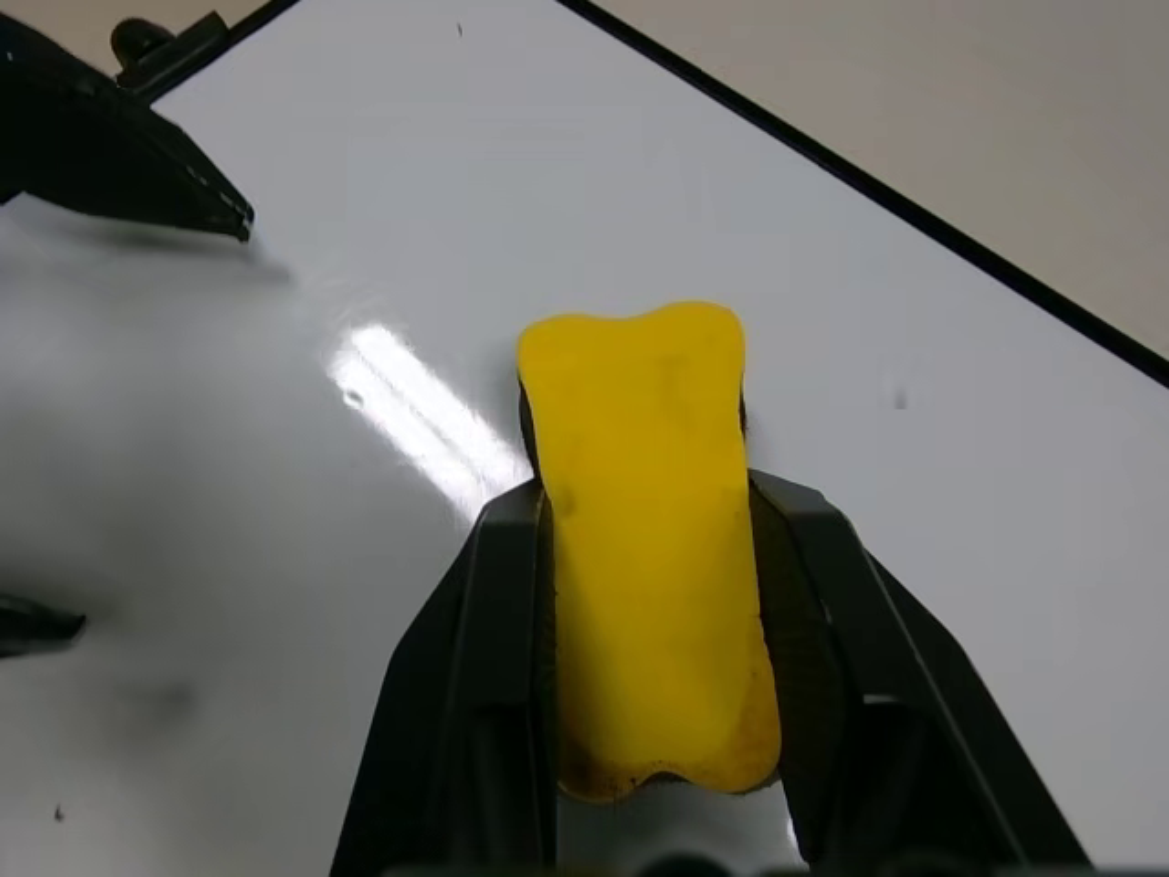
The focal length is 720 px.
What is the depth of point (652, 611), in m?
0.09
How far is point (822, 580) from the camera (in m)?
0.07
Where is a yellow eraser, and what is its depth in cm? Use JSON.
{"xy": [663, 665], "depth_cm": 8.8}
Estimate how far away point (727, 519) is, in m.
0.09
